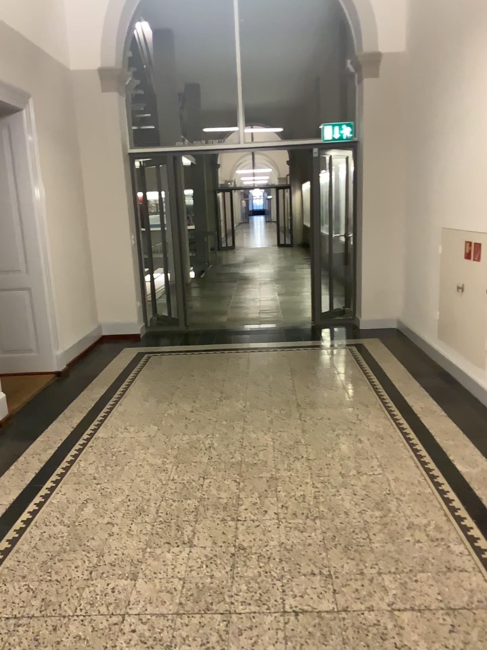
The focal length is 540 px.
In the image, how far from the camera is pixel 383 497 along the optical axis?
2709 millimetres

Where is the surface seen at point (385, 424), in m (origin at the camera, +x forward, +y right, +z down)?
(3.59, 0.96, 0.71)

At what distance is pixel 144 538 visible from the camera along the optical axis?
2.46m

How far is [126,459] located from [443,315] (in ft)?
10.00

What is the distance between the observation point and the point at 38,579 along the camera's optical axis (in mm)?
2221

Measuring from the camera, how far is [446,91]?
14.3 feet

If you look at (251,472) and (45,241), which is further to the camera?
(45,241)

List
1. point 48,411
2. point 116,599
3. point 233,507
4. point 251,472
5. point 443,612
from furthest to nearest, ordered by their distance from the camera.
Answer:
point 48,411
point 251,472
point 233,507
point 116,599
point 443,612

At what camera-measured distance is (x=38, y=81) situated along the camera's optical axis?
4941mm

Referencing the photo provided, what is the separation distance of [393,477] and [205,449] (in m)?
1.14

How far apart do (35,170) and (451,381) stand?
402 cm

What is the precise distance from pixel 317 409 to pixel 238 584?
6.24ft

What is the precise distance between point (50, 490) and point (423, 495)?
6.46 feet

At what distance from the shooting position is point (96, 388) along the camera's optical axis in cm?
454

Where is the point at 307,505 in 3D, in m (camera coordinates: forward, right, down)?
(2.67, 0.32, 0.93)

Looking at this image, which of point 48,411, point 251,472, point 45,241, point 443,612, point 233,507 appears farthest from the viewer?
point 45,241

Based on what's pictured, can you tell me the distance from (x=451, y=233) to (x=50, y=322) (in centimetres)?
360

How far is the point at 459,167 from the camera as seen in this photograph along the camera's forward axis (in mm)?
4277

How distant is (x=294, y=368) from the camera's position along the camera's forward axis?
4879 mm

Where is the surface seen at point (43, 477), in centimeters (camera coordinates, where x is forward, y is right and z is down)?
(305, -113, 90)

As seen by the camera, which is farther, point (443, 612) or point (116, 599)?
point (116, 599)

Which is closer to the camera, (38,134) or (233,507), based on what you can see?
(233,507)

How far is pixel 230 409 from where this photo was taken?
3998mm
